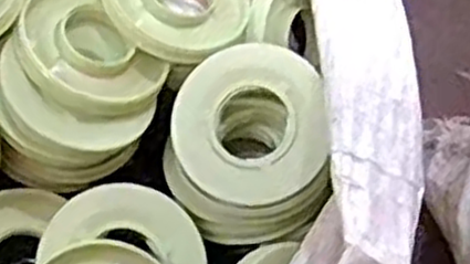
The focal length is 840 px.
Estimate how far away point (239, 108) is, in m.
0.669
